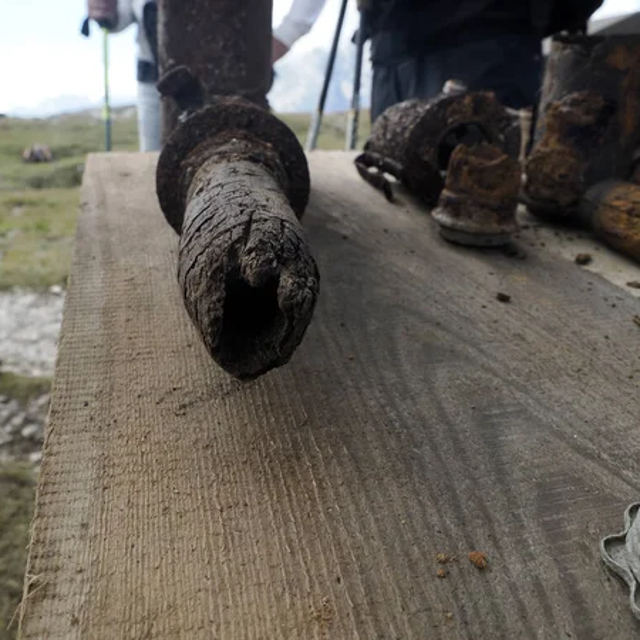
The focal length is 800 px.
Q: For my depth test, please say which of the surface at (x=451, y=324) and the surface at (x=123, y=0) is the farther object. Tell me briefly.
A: The surface at (x=123, y=0) sits farther back.
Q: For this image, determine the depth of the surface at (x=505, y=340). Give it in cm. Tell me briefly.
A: I'd say 106.2 cm.
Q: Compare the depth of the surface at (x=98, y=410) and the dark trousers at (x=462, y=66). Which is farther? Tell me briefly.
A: The more distant is the dark trousers at (x=462, y=66).
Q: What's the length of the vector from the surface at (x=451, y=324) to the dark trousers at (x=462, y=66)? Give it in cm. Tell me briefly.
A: approx 102.3 cm
